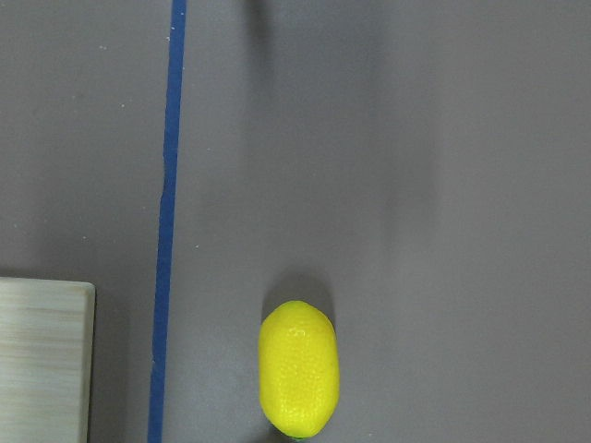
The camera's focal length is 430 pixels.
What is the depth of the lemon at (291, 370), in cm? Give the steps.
Actual size ≈ 5.0 cm
Endpoints: (259, 370), (339, 370)
Apparent size = 339 - 259 = 80 px
Distance from the camera = focal length × actual size / apparent size = 430 × 5.0 / 80 = 26.9 cm
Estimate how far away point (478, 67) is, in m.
0.304
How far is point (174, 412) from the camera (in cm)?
29.7
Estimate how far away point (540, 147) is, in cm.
30.7
